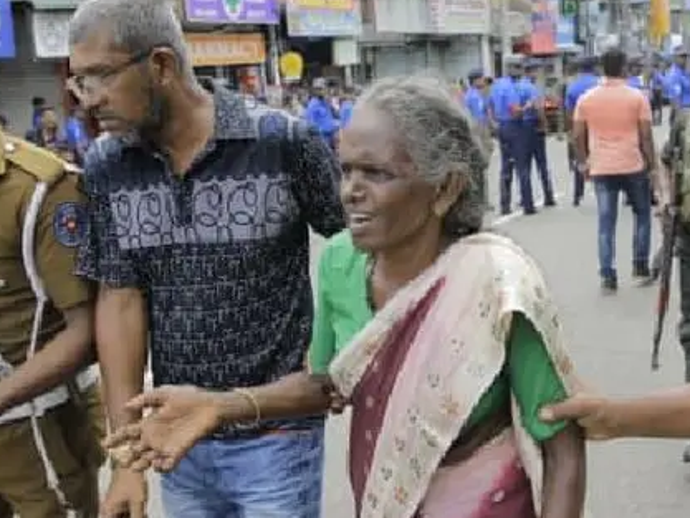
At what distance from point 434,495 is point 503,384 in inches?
8.8

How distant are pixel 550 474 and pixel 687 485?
265 cm

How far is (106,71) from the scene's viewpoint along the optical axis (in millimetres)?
2399

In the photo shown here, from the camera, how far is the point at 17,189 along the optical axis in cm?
265

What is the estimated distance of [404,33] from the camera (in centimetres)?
3283

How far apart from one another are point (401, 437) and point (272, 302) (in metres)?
0.67

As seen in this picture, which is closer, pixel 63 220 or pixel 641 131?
pixel 63 220

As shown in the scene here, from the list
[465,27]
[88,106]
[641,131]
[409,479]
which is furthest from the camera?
[465,27]

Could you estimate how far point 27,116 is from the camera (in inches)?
798

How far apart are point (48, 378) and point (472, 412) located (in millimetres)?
1090

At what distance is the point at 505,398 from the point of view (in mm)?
1973

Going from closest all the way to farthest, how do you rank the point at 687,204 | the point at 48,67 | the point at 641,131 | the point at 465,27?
the point at 687,204 < the point at 641,131 < the point at 48,67 < the point at 465,27

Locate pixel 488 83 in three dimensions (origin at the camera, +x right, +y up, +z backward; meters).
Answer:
(2.08, 2.53, -17.35)

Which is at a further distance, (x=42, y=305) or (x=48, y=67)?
(x=48, y=67)

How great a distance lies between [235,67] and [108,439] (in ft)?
74.5

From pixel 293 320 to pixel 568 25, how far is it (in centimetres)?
4915

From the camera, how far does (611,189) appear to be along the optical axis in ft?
27.4

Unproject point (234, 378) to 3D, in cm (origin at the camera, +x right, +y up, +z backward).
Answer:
(-23, -25, -254)

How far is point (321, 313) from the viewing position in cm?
224

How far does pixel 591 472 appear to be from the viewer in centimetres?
461

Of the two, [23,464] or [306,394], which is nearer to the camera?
[306,394]

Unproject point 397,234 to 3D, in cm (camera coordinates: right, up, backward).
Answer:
(9, 4, -200)

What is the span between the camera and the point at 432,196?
6.60ft
